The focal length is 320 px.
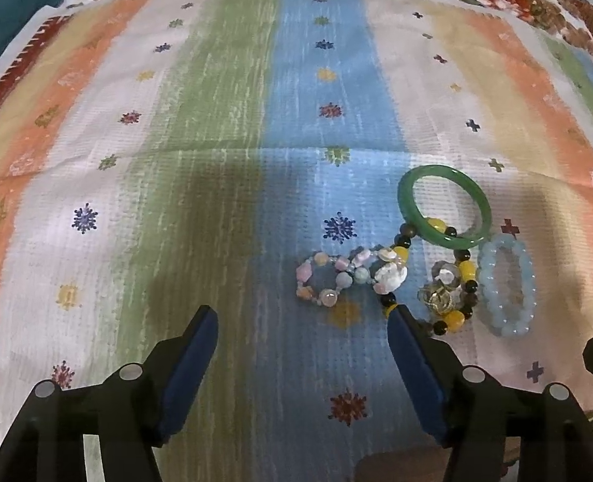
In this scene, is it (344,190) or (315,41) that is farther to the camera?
(315,41)

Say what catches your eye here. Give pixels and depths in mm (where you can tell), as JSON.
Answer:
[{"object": "yellow-and-black bead bracelet", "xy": [436, 290]}, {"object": "green bangle", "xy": [445, 205]}, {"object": "light blue bead bracelet", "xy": [506, 292]}, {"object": "pink-rimmed box", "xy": [379, 476], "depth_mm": 145}, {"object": "pale pastel bead bracelet", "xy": [338, 275]}]

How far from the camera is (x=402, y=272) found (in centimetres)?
18.5

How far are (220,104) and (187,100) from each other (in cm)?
3.4

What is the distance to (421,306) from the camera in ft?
0.623

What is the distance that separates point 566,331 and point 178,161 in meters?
0.338

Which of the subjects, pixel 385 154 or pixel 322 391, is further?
pixel 385 154

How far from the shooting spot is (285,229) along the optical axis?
0.211 meters

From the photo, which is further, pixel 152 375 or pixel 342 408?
pixel 342 408

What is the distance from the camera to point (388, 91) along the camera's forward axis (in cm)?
27.3

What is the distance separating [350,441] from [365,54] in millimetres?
353

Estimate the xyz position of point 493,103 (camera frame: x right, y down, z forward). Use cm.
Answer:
(21.7, -15.1, 27.8)

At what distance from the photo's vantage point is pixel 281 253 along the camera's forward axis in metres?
0.204

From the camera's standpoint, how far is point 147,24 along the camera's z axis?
32.7 centimetres

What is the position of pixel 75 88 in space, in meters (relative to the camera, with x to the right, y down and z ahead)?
(-0.261, -0.175, 0.274)

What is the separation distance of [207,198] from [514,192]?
0.826ft

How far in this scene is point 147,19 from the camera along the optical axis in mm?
333

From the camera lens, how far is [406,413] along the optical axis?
0.162 metres
